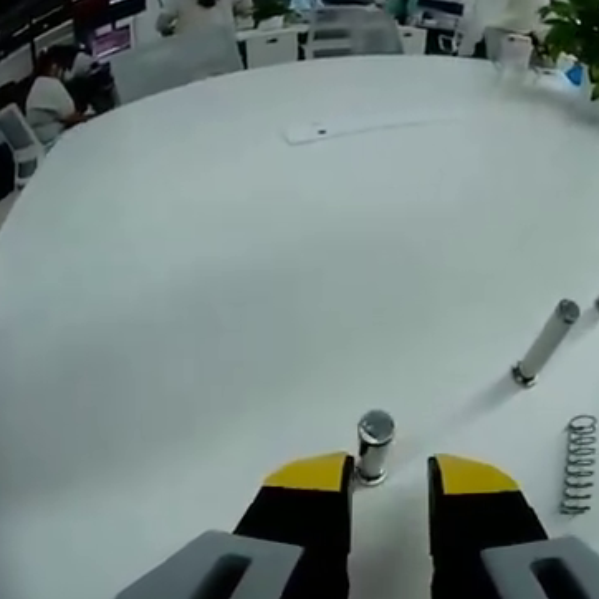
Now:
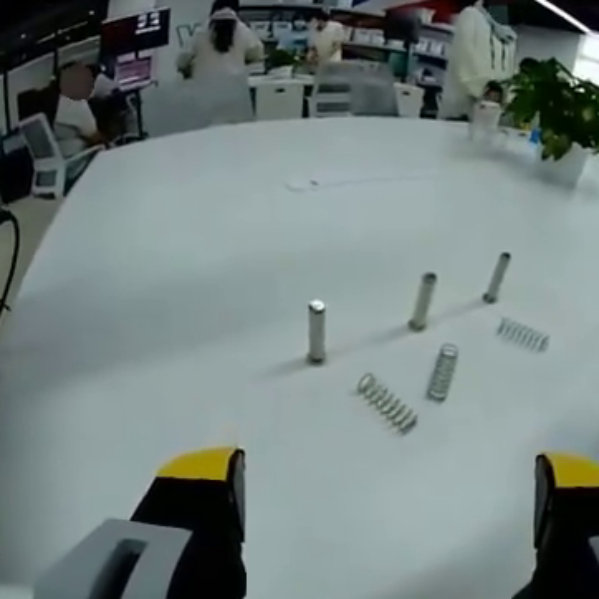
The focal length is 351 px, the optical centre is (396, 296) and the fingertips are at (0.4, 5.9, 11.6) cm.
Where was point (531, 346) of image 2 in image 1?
out of view
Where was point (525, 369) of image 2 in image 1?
out of view
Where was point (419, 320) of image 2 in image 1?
[531, 368]
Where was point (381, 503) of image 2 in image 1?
out of view
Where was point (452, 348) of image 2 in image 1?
[588, 419]
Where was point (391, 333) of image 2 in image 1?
[489, 395]
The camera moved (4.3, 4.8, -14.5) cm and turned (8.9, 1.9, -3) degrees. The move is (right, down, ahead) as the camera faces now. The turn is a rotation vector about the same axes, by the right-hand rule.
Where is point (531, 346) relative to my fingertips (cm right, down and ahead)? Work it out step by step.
In image 1: out of view, so can't triangulate
Estimated depth ≈ 32.6 cm
Right of the camera ≈ 13.4 cm
Down from the camera ≈ 4.9 cm
Offset = (right, down, depth) - fingertips = (13.4, 4.9, 32.6) - (0.4, 5.9, 11.6) = (13.0, -1.0, 21.0) cm
Between the fingers? no
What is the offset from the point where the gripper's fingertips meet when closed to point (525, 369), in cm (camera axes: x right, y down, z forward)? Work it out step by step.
In image 1: out of view, so can't triangulate
Estimated depth ≈ 30.0 cm
Right of the camera ≈ 11.7 cm
Down from the camera ≈ 6.7 cm
Offset = (right, down, depth) - fingertips = (11.7, 6.7, 30.0) - (0.4, 5.9, 11.6) = (11.3, 0.8, 18.4) cm
Between the fingers? no
